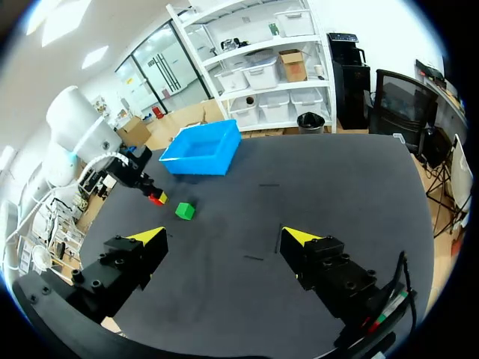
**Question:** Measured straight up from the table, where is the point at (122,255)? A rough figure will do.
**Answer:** about 9 in

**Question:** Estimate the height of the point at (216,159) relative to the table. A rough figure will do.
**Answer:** about 2 in

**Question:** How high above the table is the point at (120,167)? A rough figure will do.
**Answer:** about 7 in

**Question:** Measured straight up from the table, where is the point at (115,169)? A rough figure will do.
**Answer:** about 7 in

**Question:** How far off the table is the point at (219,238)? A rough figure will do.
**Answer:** about 0 in

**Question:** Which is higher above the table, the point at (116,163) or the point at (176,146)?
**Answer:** the point at (116,163)

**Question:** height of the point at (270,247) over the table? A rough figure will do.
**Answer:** about 0 in

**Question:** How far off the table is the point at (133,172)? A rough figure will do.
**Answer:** about 6 in

